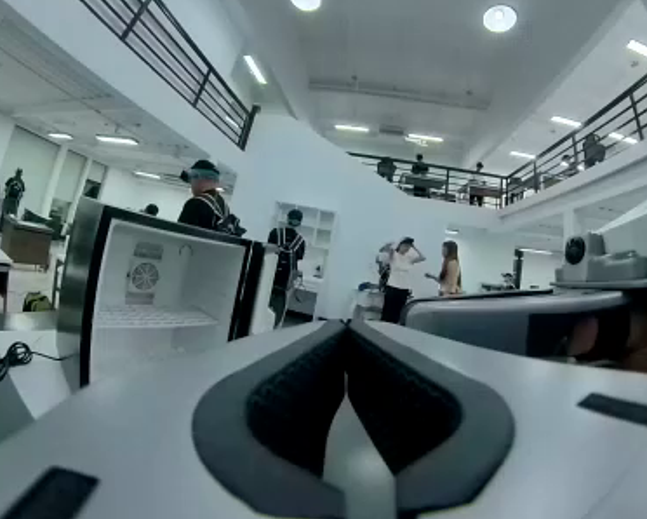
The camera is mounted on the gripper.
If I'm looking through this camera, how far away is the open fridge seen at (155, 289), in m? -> approximately 0.772 m
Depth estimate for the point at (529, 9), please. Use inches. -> approximately 81.5 in
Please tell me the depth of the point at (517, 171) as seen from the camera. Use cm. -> approximately 470.9 cm
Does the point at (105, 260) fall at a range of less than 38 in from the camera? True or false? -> true
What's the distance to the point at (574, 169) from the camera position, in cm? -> approximately 291.4 cm
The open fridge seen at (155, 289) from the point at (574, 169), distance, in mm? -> approximately 5103 mm
